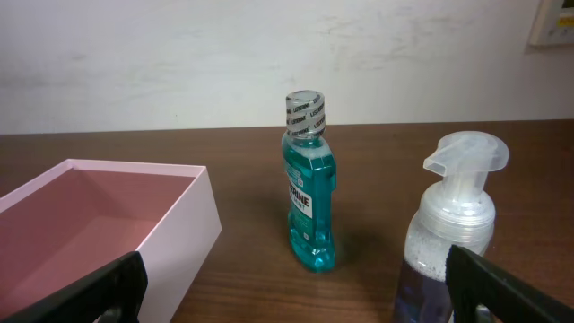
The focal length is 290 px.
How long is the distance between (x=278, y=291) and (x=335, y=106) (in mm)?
418

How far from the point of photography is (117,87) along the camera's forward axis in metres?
0.639

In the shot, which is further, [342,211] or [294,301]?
[342,211]

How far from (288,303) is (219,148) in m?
0.362

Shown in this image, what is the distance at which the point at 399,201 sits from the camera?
0.383 metres

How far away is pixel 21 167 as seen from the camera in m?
0.563

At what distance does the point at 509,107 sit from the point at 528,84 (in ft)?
0.156

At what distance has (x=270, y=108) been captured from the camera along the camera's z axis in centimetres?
62.2

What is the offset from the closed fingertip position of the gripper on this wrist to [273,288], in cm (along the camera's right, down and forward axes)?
(-1.0, 9.0, 18.8)

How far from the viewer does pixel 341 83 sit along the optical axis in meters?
0.579

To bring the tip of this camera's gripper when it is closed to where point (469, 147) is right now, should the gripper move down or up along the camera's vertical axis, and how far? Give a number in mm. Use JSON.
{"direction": "up", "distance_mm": 42}

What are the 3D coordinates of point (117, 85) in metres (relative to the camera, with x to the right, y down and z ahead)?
(-0.366, -0.164, 0.636)

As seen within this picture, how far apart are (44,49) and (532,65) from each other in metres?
0.967

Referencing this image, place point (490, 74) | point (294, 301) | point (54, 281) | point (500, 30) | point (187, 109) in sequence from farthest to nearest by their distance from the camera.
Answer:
point (187, 109) > point (490, 74) > point (500, 30) > point (54, 281) > point (294, 301)

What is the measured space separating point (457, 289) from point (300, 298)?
0.714 feet

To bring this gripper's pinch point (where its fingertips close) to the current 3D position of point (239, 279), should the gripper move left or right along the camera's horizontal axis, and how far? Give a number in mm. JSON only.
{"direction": "left", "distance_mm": 45}

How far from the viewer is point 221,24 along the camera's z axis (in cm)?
54.9

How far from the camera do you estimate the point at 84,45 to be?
59.9 centimetres

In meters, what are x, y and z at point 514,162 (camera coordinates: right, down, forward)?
(0.353, 0.004, 0.442)

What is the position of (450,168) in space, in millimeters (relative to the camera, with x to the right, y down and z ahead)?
(89, 4, 155)

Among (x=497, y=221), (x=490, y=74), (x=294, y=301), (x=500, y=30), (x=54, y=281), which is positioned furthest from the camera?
(x=490, y=74)

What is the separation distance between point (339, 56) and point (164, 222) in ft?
1.468

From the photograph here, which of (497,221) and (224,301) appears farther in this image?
(497,221)

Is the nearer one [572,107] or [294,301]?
[294,301]

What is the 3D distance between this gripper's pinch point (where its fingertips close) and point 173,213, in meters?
0.190

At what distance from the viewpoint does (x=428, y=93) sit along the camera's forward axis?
56.9 centimetres

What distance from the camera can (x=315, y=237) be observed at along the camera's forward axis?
27.7 cm
